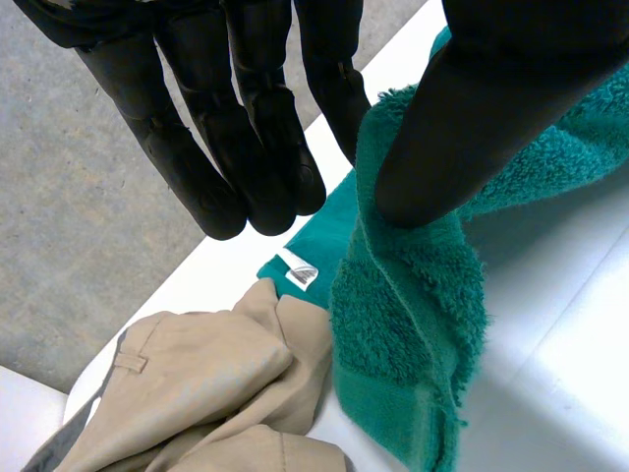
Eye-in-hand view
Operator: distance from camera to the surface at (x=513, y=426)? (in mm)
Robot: 188 millimeters from the camera.
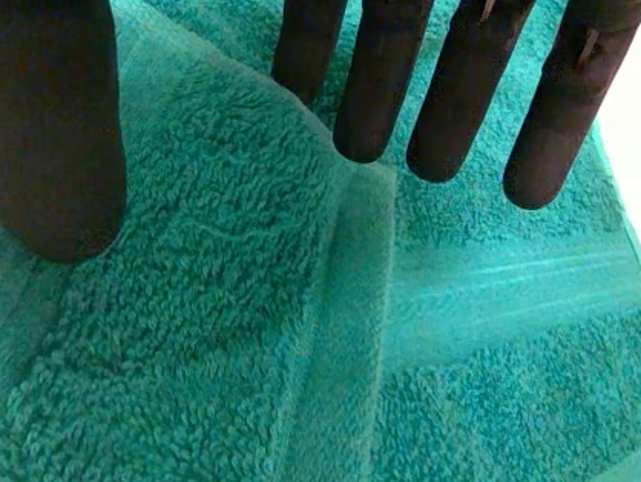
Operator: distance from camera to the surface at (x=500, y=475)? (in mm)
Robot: 160 millimeters from the camera.
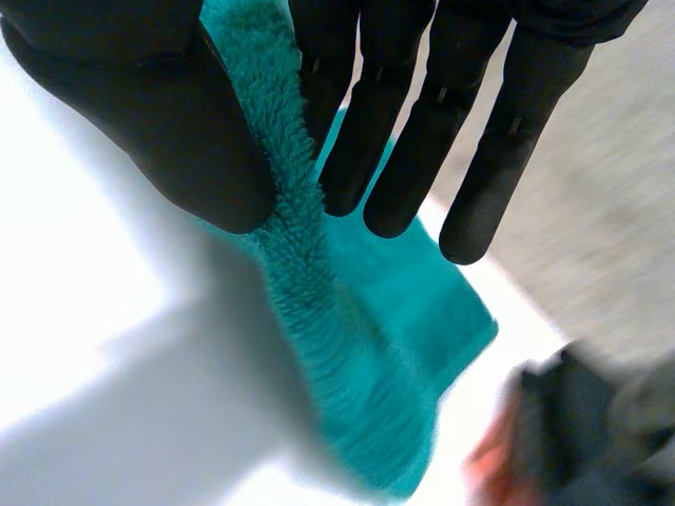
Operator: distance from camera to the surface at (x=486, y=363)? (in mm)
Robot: 387 millimeters from the camera.
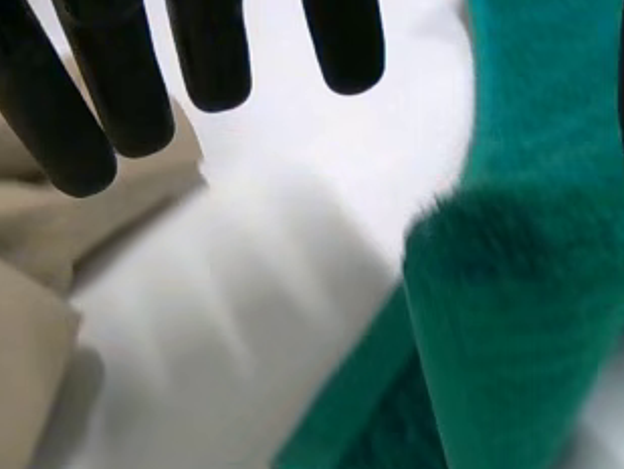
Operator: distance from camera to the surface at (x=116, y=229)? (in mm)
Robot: 283 millimeters from the camera.
